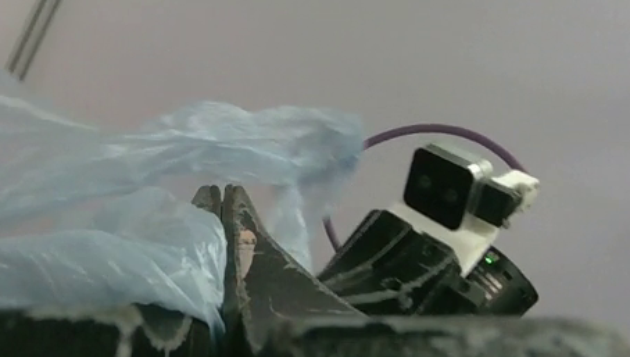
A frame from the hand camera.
depth from camera for the point at [367, 191]
Use metres.
Answer:
Roughly 0.872m.
Not the pixel distance, the real one: how far is the point at [118, 88] from the point at [376, 106]? Use metres.
Answer:
Straight line: 0.406m.
What's the z-distance of the point at [376, 106] from the camera? Use metres.
Answer:
Depth: 0.853m.
Work out how far the point at [254, 81] is from the camera's viewpoint. Use metres.
Answer:
0.879m.
How much distance separates the camera from the point at [6, 9]? Use metres.
Answer:
Roughly 0.866m.
